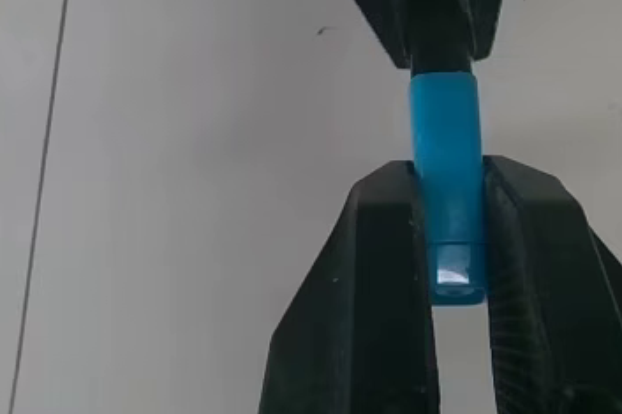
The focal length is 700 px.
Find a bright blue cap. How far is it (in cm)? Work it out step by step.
Position in the image: (446, 125)
Endpoints: (442, 72), (456, 303)
Span in pixels = √((456 − 442)² + (303 − 72)²) = 231 px
True span ≈ 3.3 cm
Depth = focal length × true span ÷ span in pixels = 700 × 3.3 ÷ 231 = 10.0 cm
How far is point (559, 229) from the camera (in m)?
0.08
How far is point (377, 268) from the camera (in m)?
0.07
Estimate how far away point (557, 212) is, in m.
0.08
